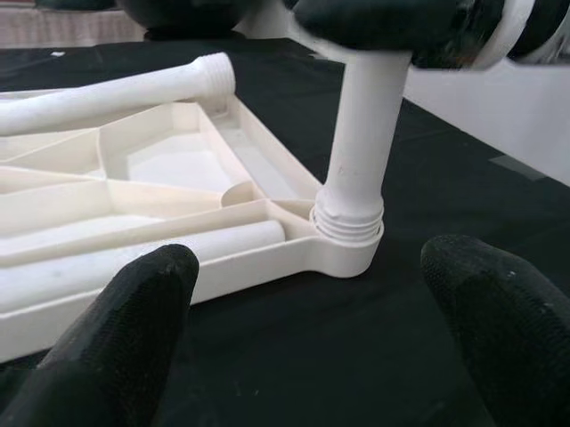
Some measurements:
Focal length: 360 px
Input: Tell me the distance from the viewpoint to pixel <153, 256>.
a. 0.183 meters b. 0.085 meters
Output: b
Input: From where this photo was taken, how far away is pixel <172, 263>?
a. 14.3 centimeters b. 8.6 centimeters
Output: b
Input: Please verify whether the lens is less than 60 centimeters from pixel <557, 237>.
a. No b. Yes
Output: b
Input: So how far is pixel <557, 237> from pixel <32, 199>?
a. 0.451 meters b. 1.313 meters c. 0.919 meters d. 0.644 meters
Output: a
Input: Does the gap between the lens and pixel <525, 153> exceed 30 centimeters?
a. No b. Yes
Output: b
